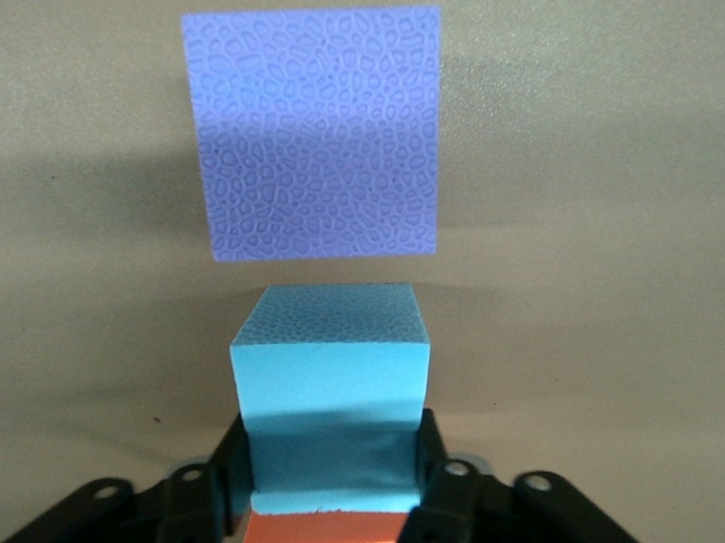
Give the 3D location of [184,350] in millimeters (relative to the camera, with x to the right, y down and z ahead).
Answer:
(-80, 34, 194)

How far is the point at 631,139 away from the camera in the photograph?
6.68 inches

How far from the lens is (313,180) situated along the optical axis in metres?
0.109

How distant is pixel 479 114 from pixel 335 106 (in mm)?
82

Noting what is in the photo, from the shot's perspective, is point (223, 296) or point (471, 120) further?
point (223, 296)

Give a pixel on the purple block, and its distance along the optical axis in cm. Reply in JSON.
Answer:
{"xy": [317, 130], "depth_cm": 10.5}

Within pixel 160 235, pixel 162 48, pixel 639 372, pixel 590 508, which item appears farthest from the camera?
pixel 639 372

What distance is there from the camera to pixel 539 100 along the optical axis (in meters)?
0.164

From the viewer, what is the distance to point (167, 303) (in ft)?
0.613

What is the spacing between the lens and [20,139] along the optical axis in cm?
16.4

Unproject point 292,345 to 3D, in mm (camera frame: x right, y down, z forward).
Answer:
(-22, 22, 131)

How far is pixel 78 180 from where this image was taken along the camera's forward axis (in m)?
0.170

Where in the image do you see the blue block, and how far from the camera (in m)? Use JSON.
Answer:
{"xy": [329, 350], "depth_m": 0.132}

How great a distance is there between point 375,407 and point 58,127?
6.13 inches

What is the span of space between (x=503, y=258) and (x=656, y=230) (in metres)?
0.065

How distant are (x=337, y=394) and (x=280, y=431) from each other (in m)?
0.023

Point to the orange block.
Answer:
(329, 529)

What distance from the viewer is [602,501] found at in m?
0.228

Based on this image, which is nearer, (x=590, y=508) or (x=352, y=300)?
(x=590, y=508)

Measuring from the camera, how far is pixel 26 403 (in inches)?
7.90
